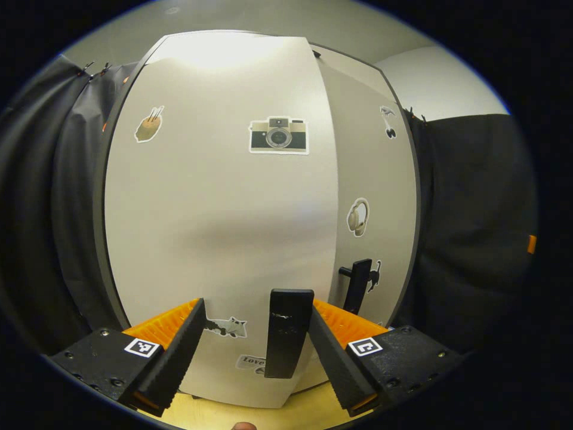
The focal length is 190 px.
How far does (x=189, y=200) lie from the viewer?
143 mm

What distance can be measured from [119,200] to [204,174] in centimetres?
9.9

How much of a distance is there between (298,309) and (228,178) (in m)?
0.13

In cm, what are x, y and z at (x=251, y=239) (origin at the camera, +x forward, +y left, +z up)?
(14.9, 2.8, -2.2)

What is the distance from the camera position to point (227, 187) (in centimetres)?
14.6

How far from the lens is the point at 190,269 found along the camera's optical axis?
14.4 cm

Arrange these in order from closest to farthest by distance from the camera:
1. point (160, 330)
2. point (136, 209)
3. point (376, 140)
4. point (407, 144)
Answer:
point (160, 330) → point (136, 209) → point (376, 140) → point (407, 144)

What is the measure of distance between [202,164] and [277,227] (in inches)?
3.42

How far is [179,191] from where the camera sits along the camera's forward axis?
142mm

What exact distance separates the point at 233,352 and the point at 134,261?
15.3cm

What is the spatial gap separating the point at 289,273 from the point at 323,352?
7.9 centimetres

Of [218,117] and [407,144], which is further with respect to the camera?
[407,144]

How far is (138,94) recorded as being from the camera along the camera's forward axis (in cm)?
13.1

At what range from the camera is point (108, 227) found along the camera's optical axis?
134mm

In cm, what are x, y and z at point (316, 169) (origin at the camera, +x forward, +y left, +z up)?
(15.2, -2.6, 4.2)

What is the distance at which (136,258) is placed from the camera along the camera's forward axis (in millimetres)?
139

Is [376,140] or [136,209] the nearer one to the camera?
[136,209]

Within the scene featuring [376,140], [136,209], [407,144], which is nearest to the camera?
[136,209]

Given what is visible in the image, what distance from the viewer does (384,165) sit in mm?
249

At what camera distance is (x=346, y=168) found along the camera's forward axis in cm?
21.2

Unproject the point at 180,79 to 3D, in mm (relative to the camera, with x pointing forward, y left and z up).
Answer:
(137, 109, 178)

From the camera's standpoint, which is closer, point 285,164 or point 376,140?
point 285,164

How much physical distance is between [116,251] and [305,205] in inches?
7.79
